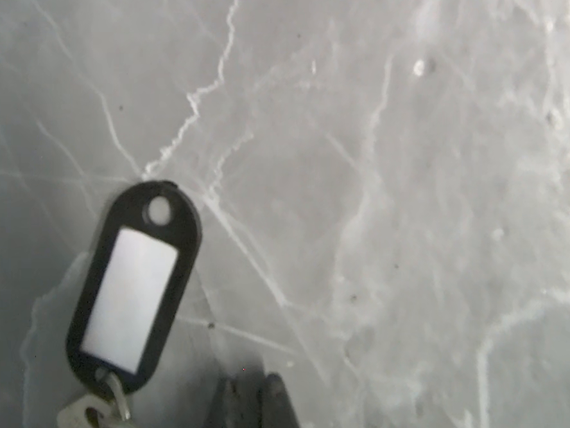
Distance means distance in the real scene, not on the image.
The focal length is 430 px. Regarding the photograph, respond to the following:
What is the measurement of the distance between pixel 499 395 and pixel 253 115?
7.7 centimetres

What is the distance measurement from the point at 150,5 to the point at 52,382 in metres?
0.09

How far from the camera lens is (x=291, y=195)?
96mm

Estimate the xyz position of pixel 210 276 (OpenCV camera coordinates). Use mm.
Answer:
(-18, 13, 101)

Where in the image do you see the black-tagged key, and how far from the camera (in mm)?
(82, 425), 110 mm

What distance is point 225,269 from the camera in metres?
0.10

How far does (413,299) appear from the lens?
0.324 ft

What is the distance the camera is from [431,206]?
3.72 inches

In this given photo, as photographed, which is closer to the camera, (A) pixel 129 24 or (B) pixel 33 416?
(A) pixel 129 24

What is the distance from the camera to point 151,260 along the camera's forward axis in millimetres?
99

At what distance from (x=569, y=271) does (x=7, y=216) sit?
0.13 m

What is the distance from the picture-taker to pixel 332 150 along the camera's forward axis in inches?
3.67

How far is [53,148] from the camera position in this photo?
0.319 ft

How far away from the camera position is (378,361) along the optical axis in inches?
4.01

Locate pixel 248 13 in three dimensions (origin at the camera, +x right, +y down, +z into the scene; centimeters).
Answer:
(-0.8, -4.1, 8.9)

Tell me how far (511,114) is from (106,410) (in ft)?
0.36
